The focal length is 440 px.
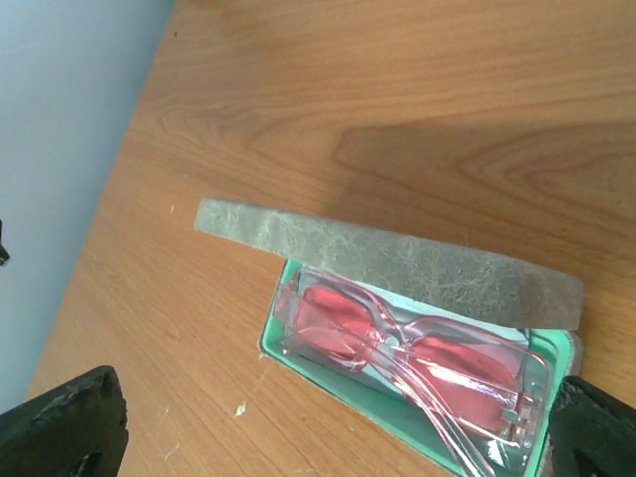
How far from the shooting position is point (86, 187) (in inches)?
25.63

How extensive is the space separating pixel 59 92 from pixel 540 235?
2.109 feet

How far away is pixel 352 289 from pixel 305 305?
3.5 cm

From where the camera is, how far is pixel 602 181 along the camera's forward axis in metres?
0.165

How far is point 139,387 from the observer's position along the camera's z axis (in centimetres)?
38.3

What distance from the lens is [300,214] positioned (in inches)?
6.27

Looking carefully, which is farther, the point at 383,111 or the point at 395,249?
the point at 383,111

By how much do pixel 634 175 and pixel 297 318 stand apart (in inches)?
6.89

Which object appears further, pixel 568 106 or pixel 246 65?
pixel 246 65

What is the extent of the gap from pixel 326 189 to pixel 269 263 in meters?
0.065

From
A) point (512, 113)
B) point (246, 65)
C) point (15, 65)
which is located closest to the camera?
point (512, 113)

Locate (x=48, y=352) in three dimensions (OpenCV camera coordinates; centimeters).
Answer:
(-35.3, 14.9, 58.1)

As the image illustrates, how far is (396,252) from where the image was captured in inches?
4.88

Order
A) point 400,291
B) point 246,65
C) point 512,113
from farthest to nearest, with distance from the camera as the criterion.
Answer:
point 246,65 → point 512,113 → point 400,291

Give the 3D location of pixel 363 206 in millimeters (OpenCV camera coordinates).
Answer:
(26, -18, 251)

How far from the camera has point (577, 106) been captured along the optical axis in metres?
0.179

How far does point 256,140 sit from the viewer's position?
1.151 feet

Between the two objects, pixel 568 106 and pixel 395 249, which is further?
pixel 568 106

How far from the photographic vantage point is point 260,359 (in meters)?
0.281

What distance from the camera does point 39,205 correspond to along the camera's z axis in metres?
0.619

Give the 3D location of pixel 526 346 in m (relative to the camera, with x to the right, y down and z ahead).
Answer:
(0.077, 0.040, 0.159)

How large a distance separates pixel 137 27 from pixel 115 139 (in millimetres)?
164

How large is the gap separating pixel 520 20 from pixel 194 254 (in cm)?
28.8
